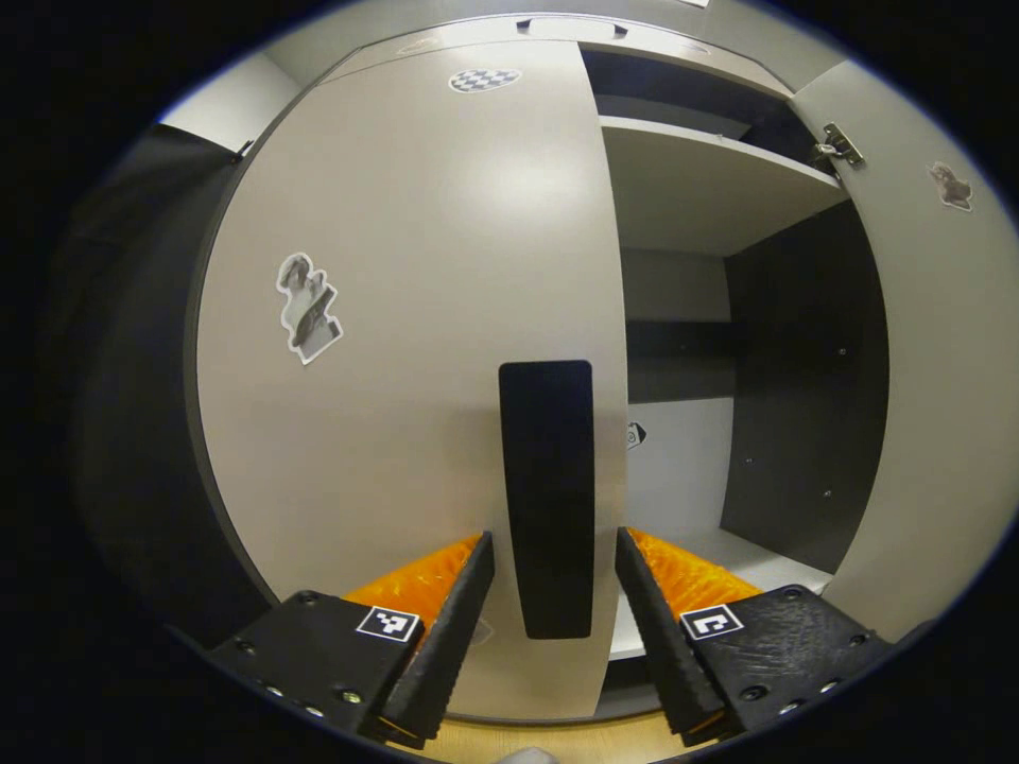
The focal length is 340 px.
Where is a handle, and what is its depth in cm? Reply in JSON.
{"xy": [548, 499], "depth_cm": 12.7}
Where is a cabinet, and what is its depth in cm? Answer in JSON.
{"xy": [688, 190], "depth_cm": 24.7}
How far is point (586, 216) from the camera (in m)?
0.145
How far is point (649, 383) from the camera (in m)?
0.458
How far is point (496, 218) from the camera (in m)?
0.142
